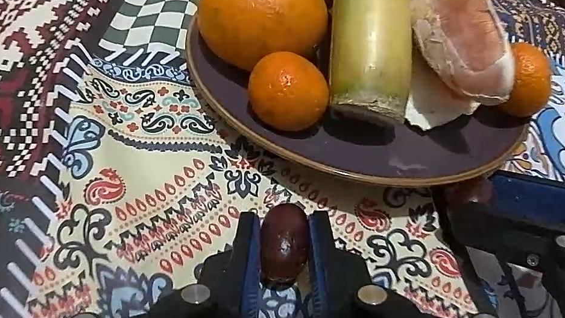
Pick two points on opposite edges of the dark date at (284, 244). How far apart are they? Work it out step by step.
Actual span ≈ 3.0 cm
Edges: (284, 203), (284, 285)
Span in pixels = 285 − 203 = 82 px
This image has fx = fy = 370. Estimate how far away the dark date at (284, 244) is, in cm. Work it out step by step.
Distance from the camera = focal length × actual span / span in pixels = 370 × 3.0 / 82 = 13.5 cm
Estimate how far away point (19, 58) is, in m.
0.152
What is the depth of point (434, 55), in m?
0.151
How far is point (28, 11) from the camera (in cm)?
16.7
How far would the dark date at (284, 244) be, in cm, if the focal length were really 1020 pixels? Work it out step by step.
Distance from the camera = focal length × actual span / span in pixels = 1020 × 3.0 / 82 = 37.3 cm
